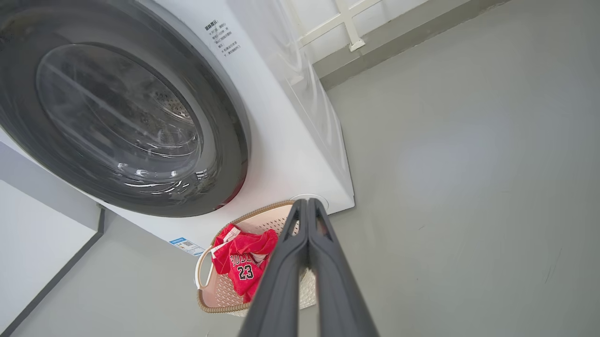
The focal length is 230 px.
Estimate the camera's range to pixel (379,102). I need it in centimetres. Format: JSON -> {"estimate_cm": 92}
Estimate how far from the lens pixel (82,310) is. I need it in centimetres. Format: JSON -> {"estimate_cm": 112}
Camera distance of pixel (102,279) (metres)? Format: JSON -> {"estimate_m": 1.21}
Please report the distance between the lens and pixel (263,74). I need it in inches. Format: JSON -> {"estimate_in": 15}
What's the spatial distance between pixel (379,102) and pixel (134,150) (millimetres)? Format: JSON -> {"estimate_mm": 849}
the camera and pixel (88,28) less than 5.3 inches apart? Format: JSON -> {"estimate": false}
